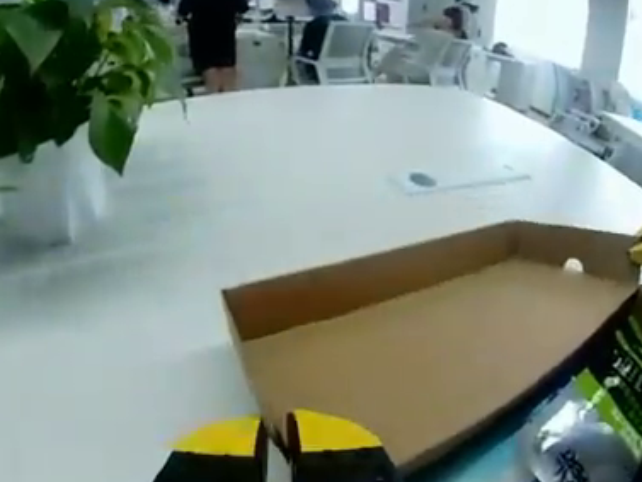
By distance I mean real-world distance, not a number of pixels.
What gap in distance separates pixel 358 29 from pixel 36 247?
2666 mm

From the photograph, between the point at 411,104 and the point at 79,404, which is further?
the point at 411,104

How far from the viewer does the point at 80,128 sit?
291 mm

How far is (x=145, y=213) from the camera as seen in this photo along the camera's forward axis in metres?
0.396

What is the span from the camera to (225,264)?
33.2 cm

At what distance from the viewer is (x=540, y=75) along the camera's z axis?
3.861m

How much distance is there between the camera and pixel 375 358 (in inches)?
7.90

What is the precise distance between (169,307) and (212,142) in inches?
14.84

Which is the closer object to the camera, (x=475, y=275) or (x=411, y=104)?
(x=475, y=275)

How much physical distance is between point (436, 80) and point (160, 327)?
3212 millimetres

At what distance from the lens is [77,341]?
0.784 ft

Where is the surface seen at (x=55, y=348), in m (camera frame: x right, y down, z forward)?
(-0.218, 0.089, 0.229)

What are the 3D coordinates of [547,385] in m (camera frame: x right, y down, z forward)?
(0.137, 0.082, 0.169)

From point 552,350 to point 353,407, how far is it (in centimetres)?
12.1

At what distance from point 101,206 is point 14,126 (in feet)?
0.600

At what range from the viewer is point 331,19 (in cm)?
224.4

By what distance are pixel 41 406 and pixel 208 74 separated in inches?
103.95

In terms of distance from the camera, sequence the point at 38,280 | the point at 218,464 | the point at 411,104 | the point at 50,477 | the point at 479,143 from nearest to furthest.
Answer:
the point at 218,464 < the point at 50,477 < the point at 38,280 < the point at 479,143 < the point at 411,104

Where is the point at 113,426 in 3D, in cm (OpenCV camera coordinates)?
(-13.7, 12.5, 18.8)

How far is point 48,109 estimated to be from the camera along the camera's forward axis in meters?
0.234

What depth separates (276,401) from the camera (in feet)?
0.560

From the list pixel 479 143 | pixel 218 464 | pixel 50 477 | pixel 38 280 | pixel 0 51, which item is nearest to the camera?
pixel 218 464

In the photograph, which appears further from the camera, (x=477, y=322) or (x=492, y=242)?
(x=492, y=242)
